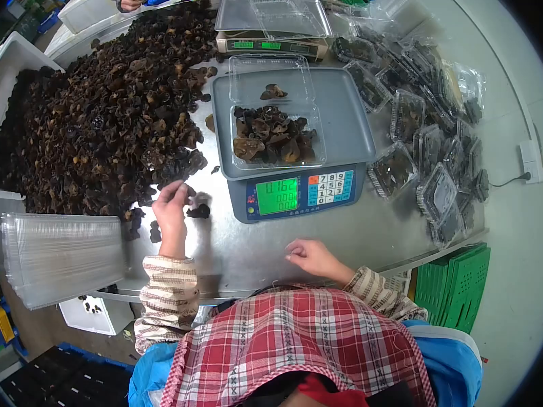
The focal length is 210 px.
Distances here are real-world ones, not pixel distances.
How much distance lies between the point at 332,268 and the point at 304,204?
6.37 inches

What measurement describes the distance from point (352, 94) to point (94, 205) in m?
0.689

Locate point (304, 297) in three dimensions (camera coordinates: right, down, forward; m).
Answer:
(0.049, 0.132, 0.270)

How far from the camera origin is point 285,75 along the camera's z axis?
1.332 feet

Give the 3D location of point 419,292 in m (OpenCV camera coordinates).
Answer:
(0.739, 0.429, 0.763)

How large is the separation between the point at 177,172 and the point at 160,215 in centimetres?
15.2

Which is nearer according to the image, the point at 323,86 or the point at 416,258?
the point at 323,86

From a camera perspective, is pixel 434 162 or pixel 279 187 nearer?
pixel 279 187

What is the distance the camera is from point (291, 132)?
0.364m

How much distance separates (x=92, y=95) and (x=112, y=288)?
1.926 ft

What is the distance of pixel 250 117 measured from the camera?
14.07 inches

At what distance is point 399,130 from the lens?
52.8 cm

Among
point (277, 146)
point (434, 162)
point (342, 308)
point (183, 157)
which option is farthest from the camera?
point (434, 162)

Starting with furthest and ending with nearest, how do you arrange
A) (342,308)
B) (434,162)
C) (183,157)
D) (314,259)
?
(434,162) > (183,157) > (314,259) > (342,308)

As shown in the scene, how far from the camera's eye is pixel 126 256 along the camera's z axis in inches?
17.81

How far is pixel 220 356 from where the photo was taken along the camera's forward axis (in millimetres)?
174

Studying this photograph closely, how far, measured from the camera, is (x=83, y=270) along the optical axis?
28.5 centimetres

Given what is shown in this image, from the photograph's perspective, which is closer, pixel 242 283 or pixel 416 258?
pixel 242 283

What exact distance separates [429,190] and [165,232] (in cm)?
67.1

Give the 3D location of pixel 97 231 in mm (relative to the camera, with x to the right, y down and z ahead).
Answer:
(-385, 63, 340)

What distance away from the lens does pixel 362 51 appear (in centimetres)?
53.8

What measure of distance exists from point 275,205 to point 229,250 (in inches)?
6.38

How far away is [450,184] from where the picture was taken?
490 millimetres
